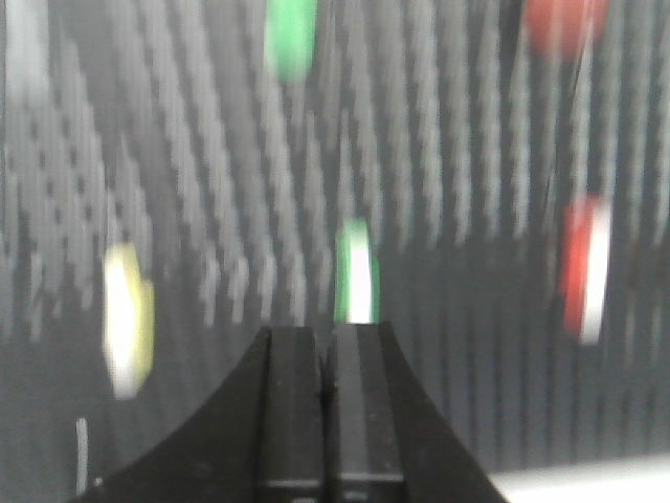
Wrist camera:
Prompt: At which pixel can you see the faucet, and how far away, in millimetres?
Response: not found

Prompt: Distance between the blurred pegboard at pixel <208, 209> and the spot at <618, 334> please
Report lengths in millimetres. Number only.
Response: 251

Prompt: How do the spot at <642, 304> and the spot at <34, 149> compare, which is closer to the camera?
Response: spot at <34, 149>

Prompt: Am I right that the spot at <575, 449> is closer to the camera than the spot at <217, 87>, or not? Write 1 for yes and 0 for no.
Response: 0

